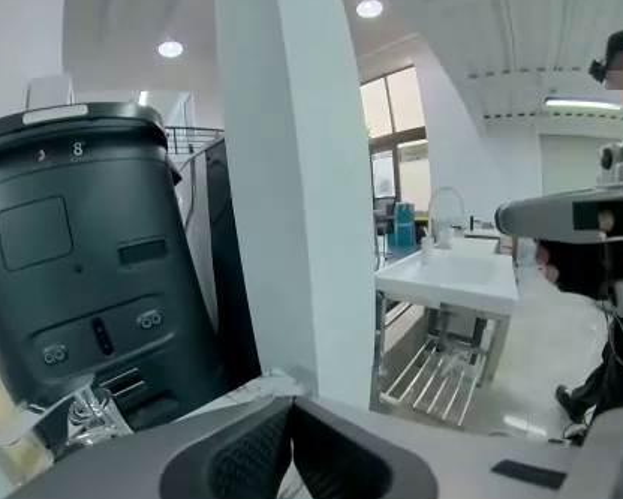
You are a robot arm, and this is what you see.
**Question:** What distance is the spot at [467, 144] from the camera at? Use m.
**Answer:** ~3.83 metres

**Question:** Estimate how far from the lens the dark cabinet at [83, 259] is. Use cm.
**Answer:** ~33 centimetres

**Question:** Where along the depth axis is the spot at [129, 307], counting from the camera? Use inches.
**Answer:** ~16 inches

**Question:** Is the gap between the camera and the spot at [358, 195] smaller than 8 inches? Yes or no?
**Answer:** no

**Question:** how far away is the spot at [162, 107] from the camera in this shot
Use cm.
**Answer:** ~388 centimetres

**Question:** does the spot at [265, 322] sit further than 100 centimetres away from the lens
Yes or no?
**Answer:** no

